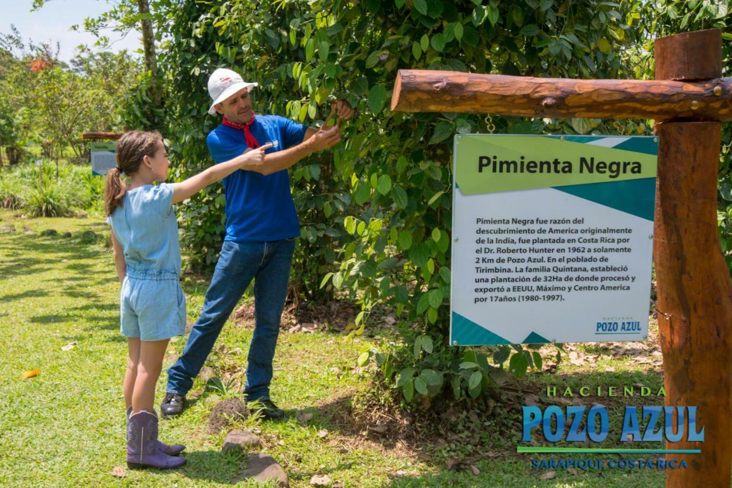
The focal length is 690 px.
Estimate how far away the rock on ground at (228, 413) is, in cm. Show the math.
Endpoints: (206, 427), (246, 406)
Actual size ≈ 25.8 cm
Size in pixels = √((246 − 206)² + (427 − 406)²) = 45 px
Distance from the camera = focal length × actual size / size in pixels = 690 × 25.8 / 45 = 395.6 cm
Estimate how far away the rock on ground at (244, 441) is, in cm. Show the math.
Endpoints: (222, 444), (262, 443)
Actual size ≈ 21.1 cm
Size in pixels = √((262 − 222)² + (444 − 443)²) = 40 px
Distance from the camera = focal length × actual size / size in pixels = 690 × 21.1 / 40 = 364.0 cm
